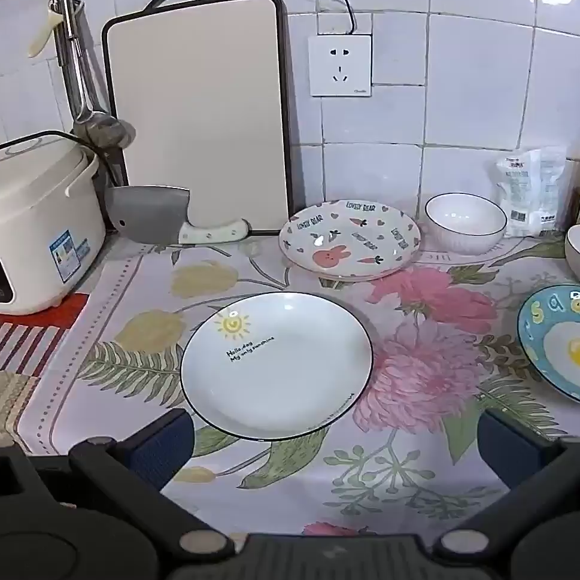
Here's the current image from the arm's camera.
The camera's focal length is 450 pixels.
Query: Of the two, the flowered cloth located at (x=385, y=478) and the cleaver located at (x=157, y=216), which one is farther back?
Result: the cleaver
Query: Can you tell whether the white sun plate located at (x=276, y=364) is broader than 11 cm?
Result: yes
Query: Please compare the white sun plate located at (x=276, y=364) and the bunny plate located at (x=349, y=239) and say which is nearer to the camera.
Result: the white sun plate
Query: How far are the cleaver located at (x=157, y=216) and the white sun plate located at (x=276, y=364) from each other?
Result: about 13.7 in
